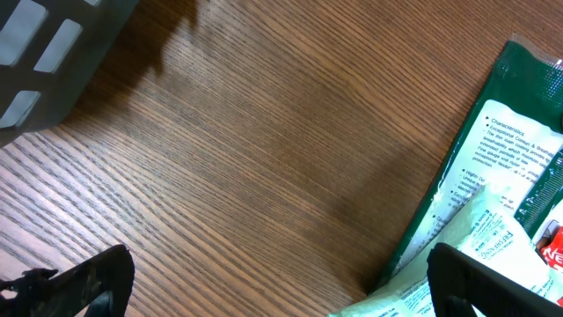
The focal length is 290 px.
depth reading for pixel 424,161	18.6 cm
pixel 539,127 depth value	17.2 cm
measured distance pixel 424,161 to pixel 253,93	11.9 cm
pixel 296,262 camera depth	19.1 cm
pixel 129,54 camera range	17.7 cm
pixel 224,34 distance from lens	17.6 cm
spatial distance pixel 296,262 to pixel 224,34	15.4 cm
